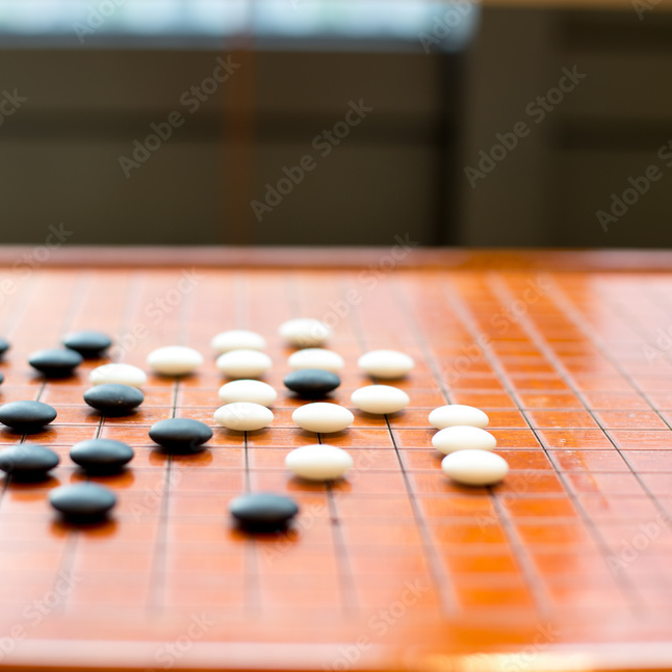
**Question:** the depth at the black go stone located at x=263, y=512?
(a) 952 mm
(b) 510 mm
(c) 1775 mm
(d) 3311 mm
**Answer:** (b)

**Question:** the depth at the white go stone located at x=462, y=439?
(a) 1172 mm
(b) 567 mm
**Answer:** (b)

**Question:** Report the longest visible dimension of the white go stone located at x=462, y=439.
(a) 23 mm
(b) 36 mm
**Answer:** (a)

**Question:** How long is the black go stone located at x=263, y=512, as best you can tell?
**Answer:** 21 mm

